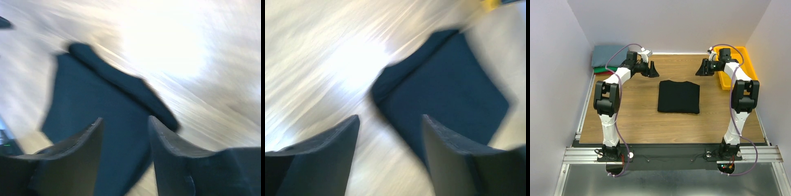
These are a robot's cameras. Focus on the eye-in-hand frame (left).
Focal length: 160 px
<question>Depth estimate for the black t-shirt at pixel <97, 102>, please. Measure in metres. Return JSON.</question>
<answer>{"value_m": 0.308}</answer>
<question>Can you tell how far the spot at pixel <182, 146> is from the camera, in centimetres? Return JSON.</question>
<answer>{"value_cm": 7.9}</answer>
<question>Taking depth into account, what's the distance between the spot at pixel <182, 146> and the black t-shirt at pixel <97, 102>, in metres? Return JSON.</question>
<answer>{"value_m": 0.247}</answer>
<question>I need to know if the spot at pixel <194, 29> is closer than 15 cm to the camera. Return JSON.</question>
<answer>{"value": false}</answer>
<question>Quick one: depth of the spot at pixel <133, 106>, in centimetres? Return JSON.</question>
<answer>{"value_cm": 26.1}</answer>
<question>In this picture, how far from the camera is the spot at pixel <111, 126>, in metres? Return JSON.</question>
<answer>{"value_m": 0.290}</answer>
